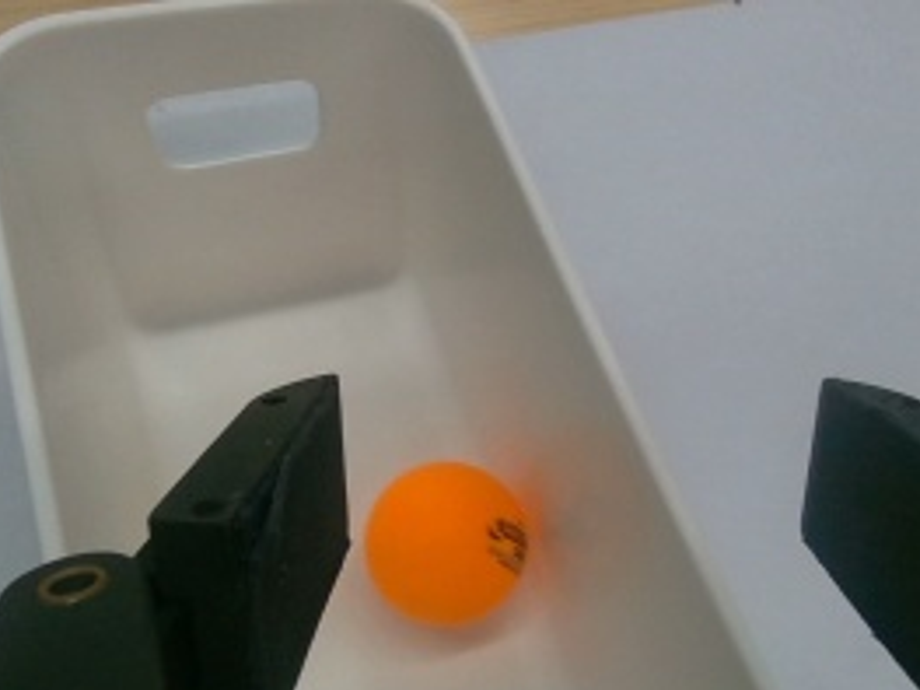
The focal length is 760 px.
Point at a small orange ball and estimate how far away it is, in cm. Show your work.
Pixel: (449, 541)
Opposite edges: (368, 518), (527, 571)
Span in pixels = sqrt((527 - 368)^2 + (571 - 518)^2) = 168 px
True span: about 4.3 cm
Distance from the camera = focal length * true span / span in pixels = 760 * 4.3 / 168 = 19.5 cm
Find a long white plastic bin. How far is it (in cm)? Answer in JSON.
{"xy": [194, 225], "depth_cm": 20.8}
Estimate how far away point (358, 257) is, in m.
0.235
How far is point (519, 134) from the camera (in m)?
0.296
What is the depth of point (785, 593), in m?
0.228
